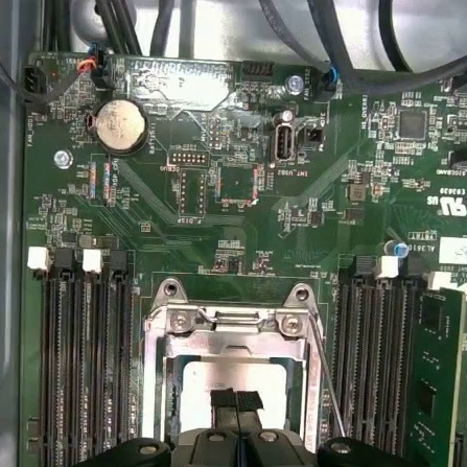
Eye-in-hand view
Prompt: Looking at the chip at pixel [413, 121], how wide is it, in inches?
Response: 0.5

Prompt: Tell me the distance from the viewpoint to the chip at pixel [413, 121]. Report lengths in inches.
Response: 7.0

